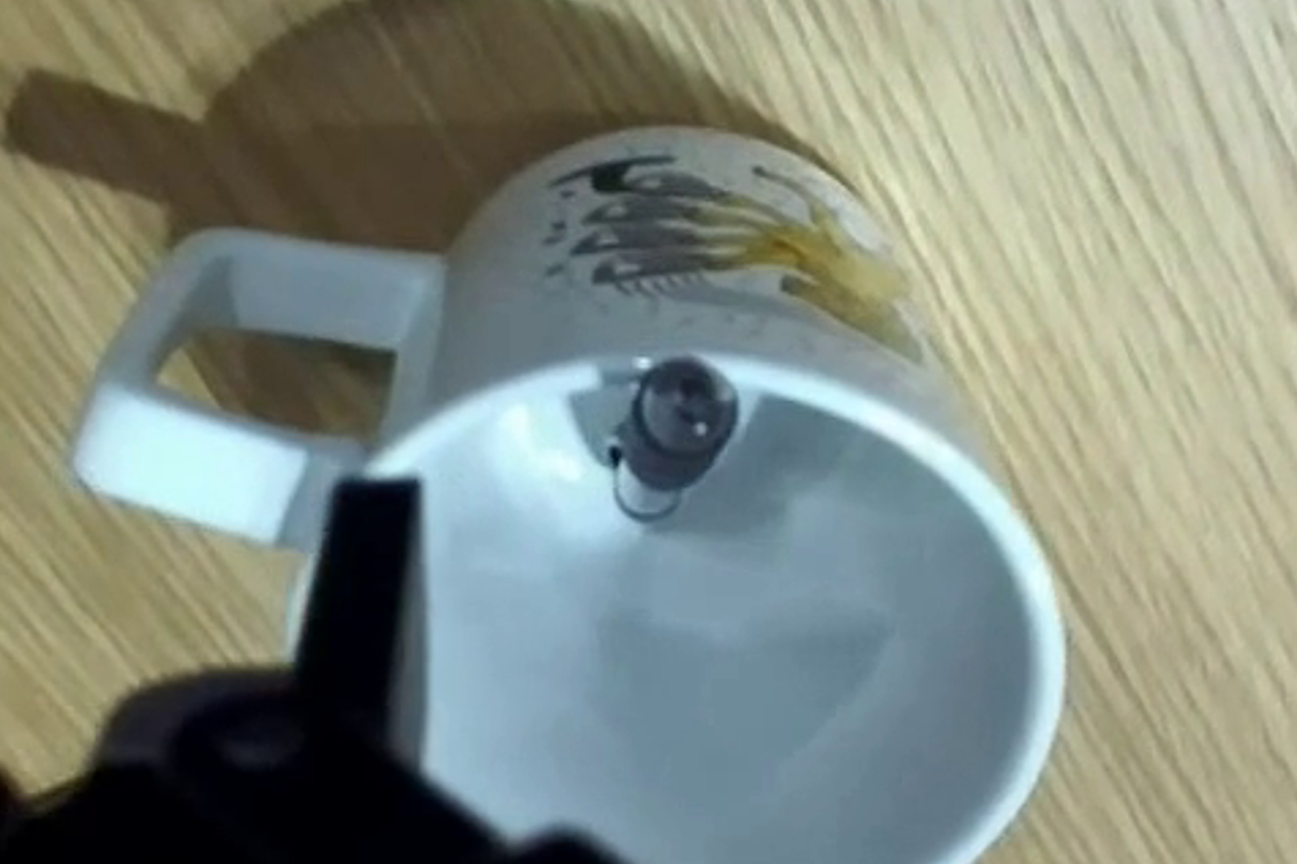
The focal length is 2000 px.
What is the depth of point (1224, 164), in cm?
30.4
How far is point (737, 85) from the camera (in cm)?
30.2
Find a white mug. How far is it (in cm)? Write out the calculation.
Position in the image: (739, 690)
Endpoints: (360, 246), (1019, 808)
Span in pixels = sqrt((1019 - 360)^2 + (808 - 246)^2) = 866 px
Real span ≈ 12.1 cm
Distance from the camera = focal length * real span / span in pixels = 2000 * 12.1 / 866 = 27.9 cm
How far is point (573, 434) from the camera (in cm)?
31.9
